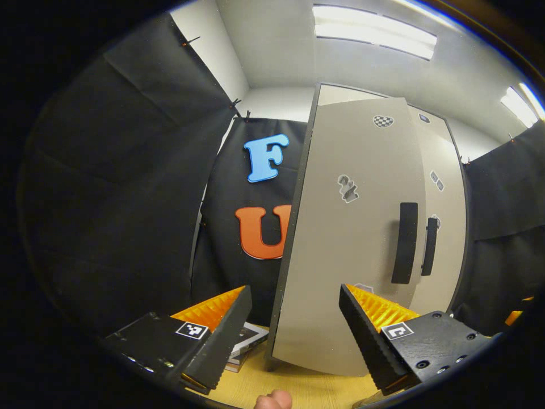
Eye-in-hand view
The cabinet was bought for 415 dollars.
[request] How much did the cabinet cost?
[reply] The cabinet cost 415 dollars.
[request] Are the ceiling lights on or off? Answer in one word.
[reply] On
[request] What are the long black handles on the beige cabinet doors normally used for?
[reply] They are used for pulling the doors open and pushing them closed.
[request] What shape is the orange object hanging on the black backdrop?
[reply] It is shaped like the letter U.
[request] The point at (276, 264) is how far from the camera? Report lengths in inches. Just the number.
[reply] 31.9
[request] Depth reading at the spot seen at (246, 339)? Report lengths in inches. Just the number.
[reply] 17.2
